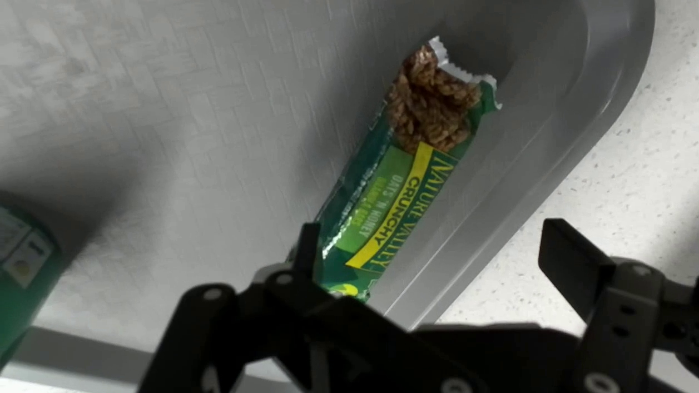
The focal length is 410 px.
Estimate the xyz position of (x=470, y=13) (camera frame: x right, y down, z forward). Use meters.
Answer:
(0.051, -0.077, 0.168)

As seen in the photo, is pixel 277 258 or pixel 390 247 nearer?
pixel 390 247

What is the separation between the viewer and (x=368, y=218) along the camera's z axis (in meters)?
0.18

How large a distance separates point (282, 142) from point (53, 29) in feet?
0.30

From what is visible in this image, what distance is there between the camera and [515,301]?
0.27 meters

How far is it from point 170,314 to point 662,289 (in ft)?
0.70

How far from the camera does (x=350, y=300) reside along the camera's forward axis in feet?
0.32

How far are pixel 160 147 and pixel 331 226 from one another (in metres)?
0.08

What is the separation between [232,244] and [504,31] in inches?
6.31

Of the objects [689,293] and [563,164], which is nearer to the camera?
[689,293]

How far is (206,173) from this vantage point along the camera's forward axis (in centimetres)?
18.2

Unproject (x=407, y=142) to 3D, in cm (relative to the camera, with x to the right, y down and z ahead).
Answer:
(2.4, -2.2, 16.5)

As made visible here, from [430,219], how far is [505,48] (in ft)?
0.30

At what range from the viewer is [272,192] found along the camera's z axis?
0.19 m

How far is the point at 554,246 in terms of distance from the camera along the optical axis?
0.14 metres

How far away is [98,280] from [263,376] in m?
0.11

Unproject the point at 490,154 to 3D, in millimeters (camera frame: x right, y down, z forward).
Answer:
(72, -21, 206)

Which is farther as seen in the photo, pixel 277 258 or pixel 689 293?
pixel 277 258

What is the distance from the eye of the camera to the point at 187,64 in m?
0.16

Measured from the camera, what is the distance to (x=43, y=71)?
150 millimetres

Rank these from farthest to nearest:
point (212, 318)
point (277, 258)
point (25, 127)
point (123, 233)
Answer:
point (277, 258)
point (123, 233)
point (25, 127)
point (212, 318)

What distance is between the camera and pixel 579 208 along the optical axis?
241 mm

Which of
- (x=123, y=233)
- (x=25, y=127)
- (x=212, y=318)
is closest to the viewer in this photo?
(x=212, y=318)
